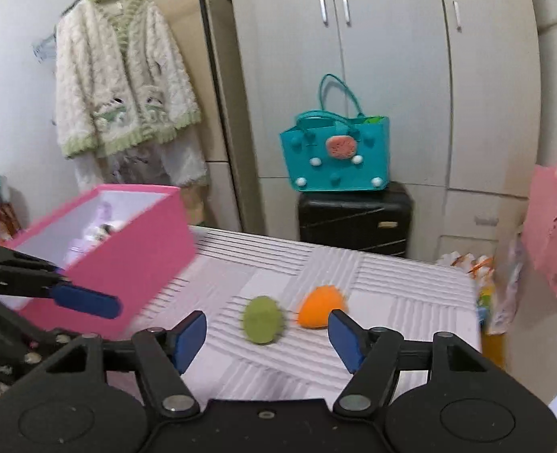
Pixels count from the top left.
Which one is more distant from the lens: the point at (344, 9) or the point at (304, 321)?
Answer:
The point at (344, 9).
Compare the point at (42, 305) with the point at (330, 170): which one is closer to the camera?
Answer:
The point at (42, 305).
What distance separates the point at (304, 321) from the point at (330, 170)?
Answer:
About 64.0cm.
Does the point at (96, 357) sit beyond the 20cm mark from the camera?
Answer:
No.
